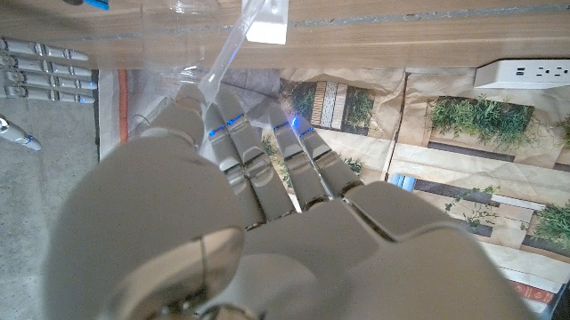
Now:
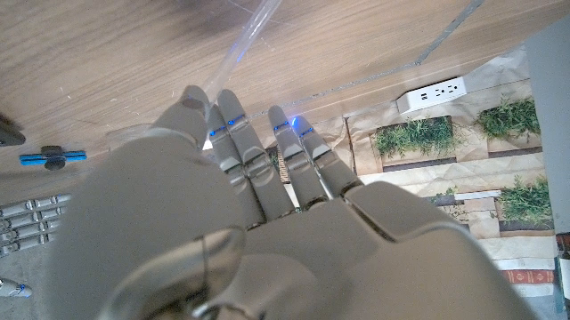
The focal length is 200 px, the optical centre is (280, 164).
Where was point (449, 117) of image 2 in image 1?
[531, 109]
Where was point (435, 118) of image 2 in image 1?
[513, 105]
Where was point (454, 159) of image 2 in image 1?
[512, 158]
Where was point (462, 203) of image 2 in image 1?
[497, 205]
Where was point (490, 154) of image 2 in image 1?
[556, 164]
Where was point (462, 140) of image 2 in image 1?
[533, 139]
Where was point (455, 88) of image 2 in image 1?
[565, 72]
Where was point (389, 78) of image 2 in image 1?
[512, 24]
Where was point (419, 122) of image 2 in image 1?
[493, 104]
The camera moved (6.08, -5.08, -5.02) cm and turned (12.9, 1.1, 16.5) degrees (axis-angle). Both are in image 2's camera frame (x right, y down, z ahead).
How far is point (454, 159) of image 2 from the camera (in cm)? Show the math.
Match in image 1: (512, 158)
Lens distortion: small
Corrected for the turn = (512, 158) rotated by (-12.9, -1.1, -16.5) degrees = (495, 139)
Parallax in x = 495 − 454 = 41 px
Pixels from centre = 495 − 280 = 215 px
Depth = (focal length × move right − pixels from centre × move ahead) ÷ parallax = (200 × 6.08 − 215 × (-5.02)) ÷ 41 = (1216 − (-1079.3)) ÷ 41 = 2295.3 ÷ 41 = 56.0 cm
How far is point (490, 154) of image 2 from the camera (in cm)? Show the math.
Match in image 1: (556, 164)
Lens distortion: small
Corrected for the turn = (556, 164) rotated by (-12.9, -1.1, -16.5) degrees = (536, 133)
Parallax in x = 536 − 490 = 46 px
Pixels from centre = 536 − 280 = 256 px
Depth = (focal length × move right − pixels from centre × move ahead) ÷ parallax = (200 × 6.08 − 256 × (-5.02)) ÷ 46 = (1216 − (-1285.12)) ÷ 46 = 2501.12 ÷ 46 = 54.4 cm
